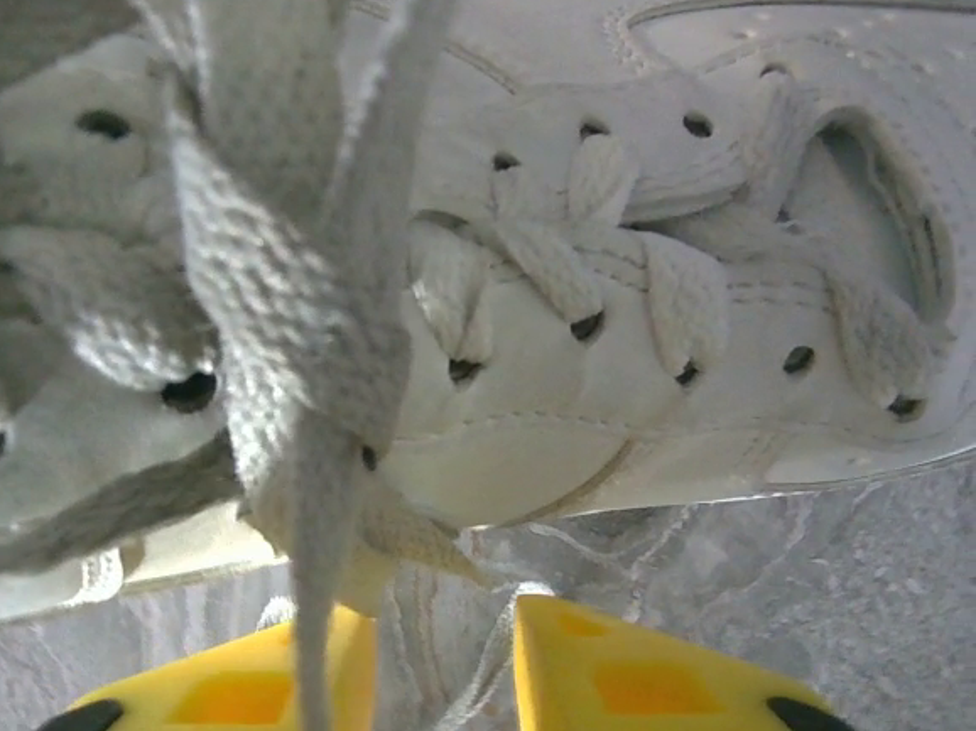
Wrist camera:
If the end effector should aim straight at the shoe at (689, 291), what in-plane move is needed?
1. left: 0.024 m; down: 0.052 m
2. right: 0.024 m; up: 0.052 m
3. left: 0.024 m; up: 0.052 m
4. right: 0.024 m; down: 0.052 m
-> 2
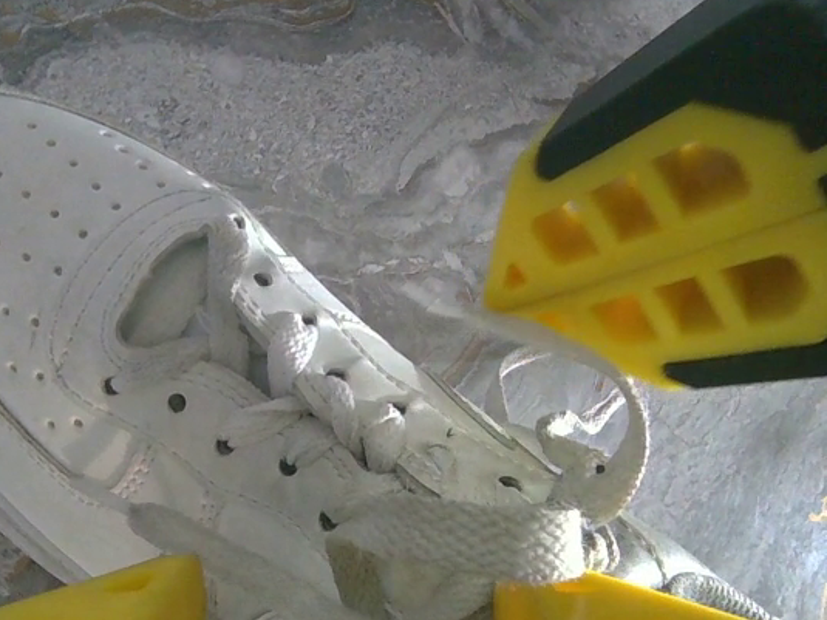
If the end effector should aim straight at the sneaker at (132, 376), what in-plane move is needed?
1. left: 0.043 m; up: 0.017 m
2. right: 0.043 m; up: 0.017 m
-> 1
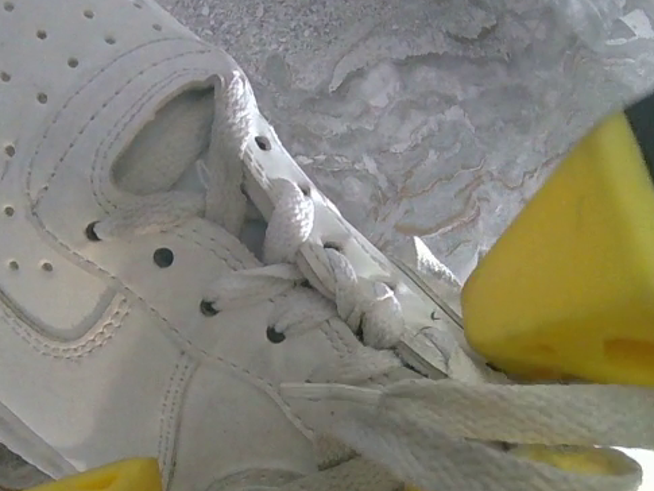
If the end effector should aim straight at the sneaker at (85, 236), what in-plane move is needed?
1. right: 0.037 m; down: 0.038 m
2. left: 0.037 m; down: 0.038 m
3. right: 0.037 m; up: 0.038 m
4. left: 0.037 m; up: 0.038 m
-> 4
